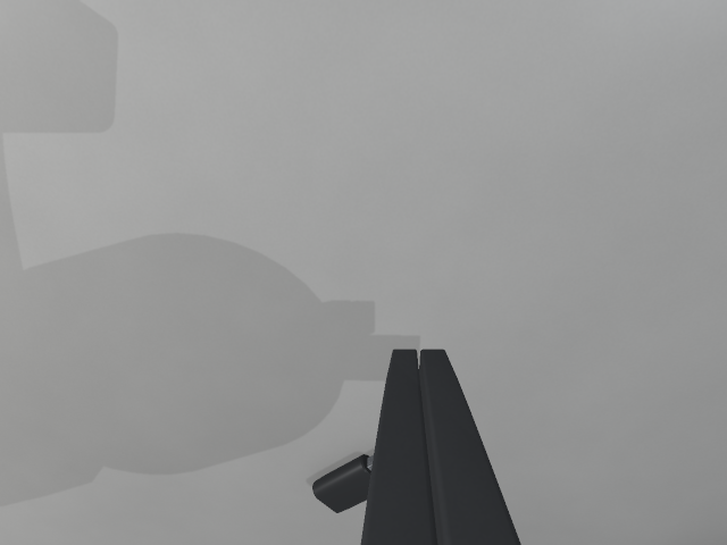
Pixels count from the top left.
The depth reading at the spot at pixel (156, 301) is 15.1 cm.
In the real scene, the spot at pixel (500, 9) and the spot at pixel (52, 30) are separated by 10.5 cm, point to point.
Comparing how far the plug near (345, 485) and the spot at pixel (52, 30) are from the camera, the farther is the plug near (345, 485).
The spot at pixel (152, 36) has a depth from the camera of 11.3 cm.
